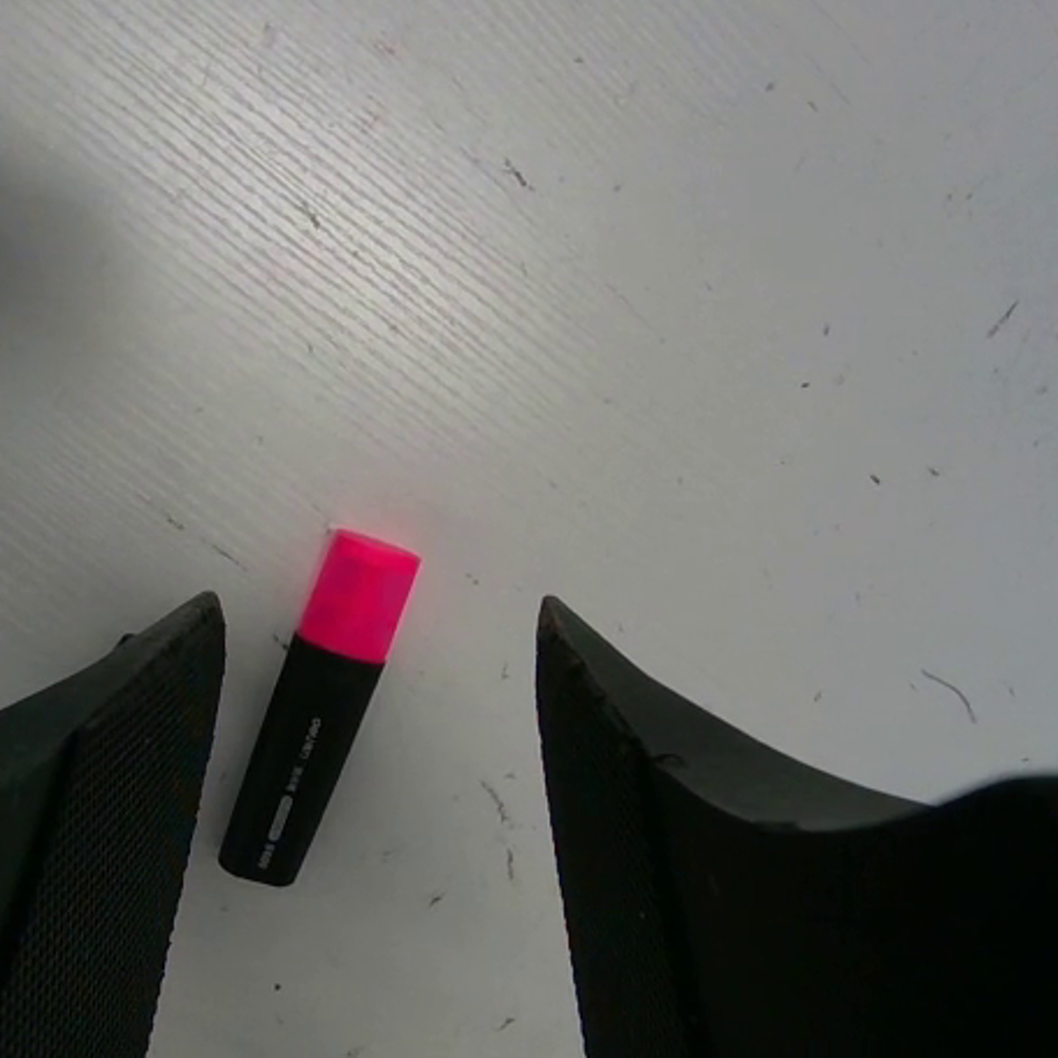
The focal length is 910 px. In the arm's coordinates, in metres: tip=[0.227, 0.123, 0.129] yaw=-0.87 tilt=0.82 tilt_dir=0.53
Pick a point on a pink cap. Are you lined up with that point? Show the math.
Pink cap: pixel (358, 597)
Where the gripper would land if lowered vertically: (325, 542)
Gap right in the picture: about 0.008 m
Gap up in the picture: about -0.015 m
Picture right, in the arm's axes = (cos(yaw), sin(yaw)) = (cos(-0.87), sin(-0.87)) = (0.645, -0.764)
Picture up, in the arm's axes = (-sin(yaw), cos(yaw)) = (0.764, 0.645)
Move = gap right * picture right + gap up * picture up = 0.008 * (0.645, -0.764) + (-0.015) * (0.764, 0.645) = (-0.006, -0.016) m
Goal = tip + move = (0.227, 0.123) + (-0.006, -0.016) = (0.221, 0.107) m
Length of the move = sqrt((-0.006)^2 + (-0.016)^2) = 0.017 m
Lined up (within 0.02 m)? 0.017 < 0.02, so yes
